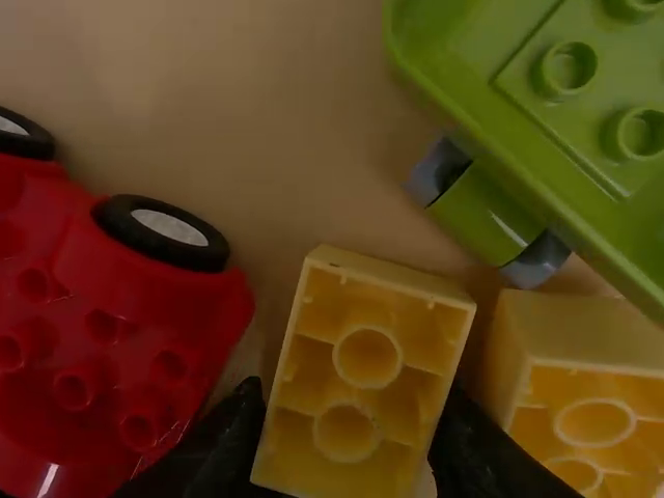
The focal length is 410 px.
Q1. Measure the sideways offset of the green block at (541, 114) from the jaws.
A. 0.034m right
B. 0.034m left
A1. A

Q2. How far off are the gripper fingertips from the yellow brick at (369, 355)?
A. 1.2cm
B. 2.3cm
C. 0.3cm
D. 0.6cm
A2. B

